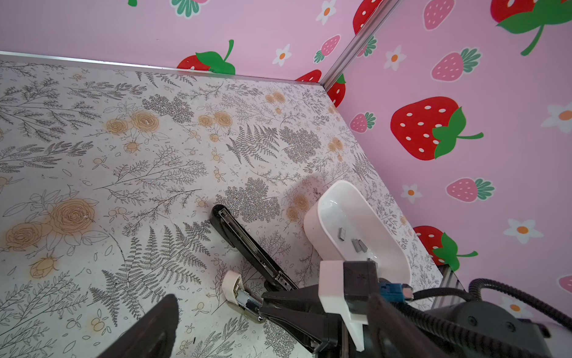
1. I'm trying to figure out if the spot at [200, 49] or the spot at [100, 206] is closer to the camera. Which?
The spot at [100, 206].
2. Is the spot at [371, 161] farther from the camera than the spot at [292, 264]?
Yes.
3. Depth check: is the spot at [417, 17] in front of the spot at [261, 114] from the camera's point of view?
No.
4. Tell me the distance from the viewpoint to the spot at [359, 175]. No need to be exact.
64 cm.
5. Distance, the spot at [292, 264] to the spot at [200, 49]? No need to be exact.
47 cm.
